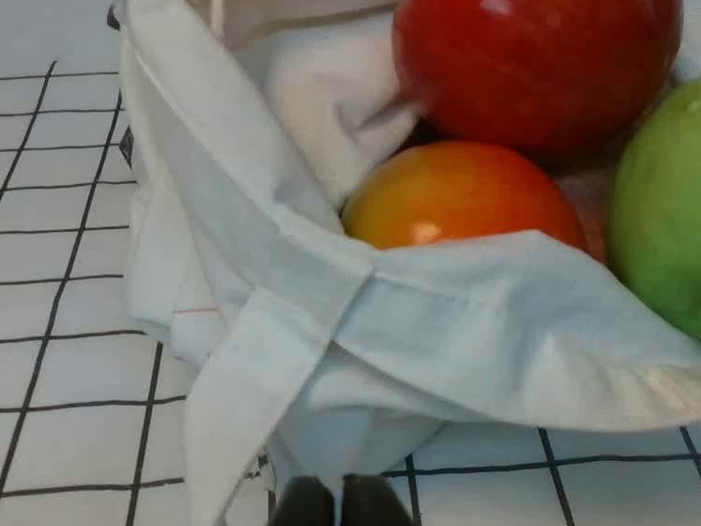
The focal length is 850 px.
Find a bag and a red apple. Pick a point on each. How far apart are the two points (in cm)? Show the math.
Bag: pixel (358, 344), depth ≈ 20.1 cm
Red apple: pixel (533, 57), depth ≈ 21.9 cm
Offset across the image ≈ 8.7 cm
Depth offset = 21.9 − 20.1 = 1.8 cm
Distance = √(offset across the image² + depth offset²) = √(8.7² + 1.8²) = 8.9 cm
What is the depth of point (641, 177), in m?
0.224
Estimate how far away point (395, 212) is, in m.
0.222
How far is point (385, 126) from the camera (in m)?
0.257
